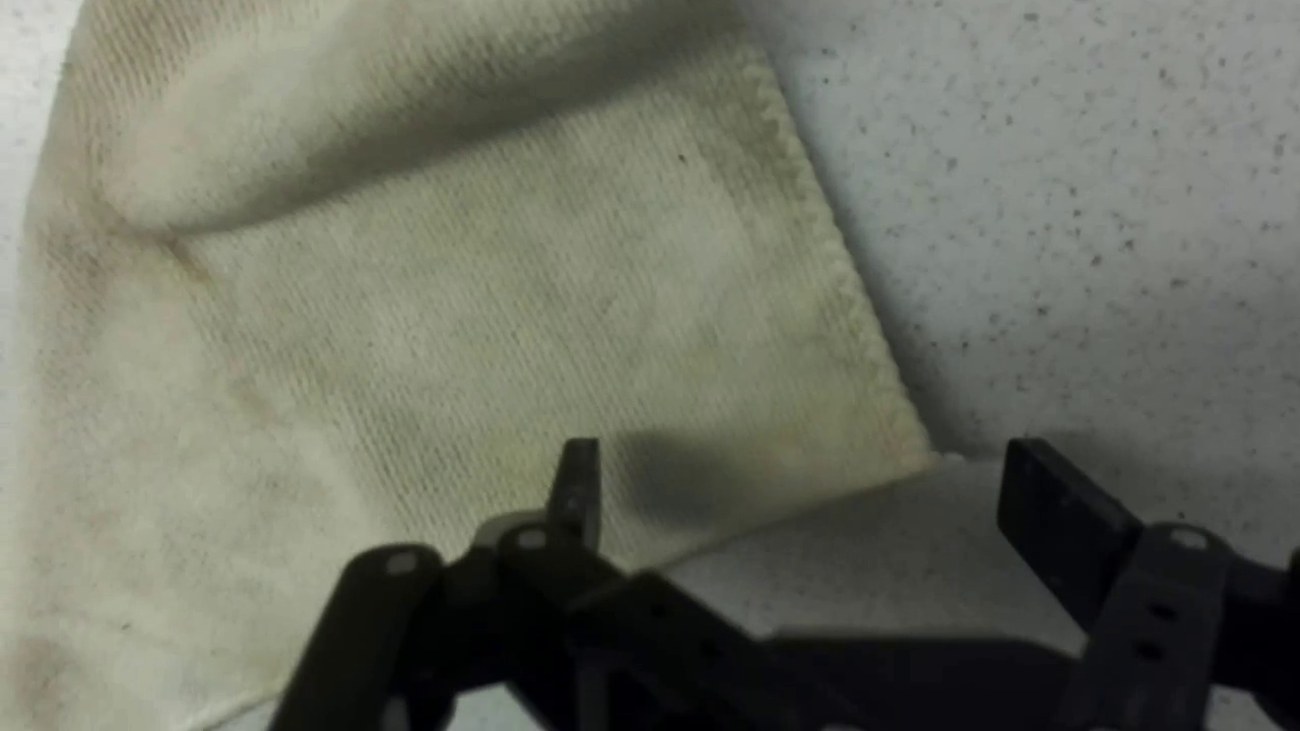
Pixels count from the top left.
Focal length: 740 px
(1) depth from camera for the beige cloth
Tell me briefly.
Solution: Relative to the camera, the beige cloth sits at a depth of 17.5 cm.
